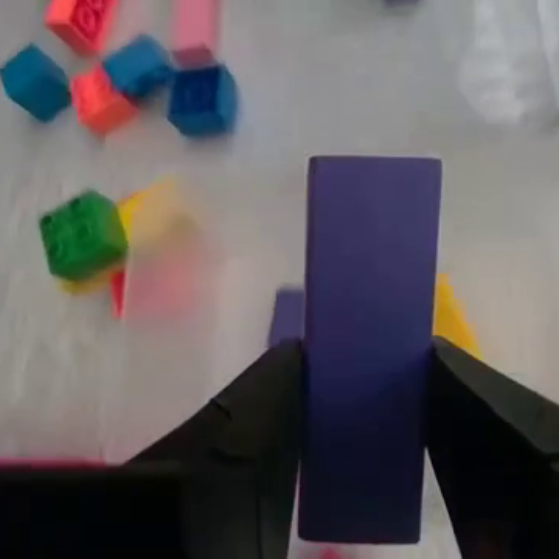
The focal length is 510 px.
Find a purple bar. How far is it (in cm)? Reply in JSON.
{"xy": [374, 194], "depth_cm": 9.1}
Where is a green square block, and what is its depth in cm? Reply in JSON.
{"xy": [84, 241], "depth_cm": 23.0}
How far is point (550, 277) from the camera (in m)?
0.23
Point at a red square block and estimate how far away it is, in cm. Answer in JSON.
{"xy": [84, 31], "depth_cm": 33.0}
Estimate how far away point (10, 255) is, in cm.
31.9
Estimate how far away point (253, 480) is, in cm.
5.9
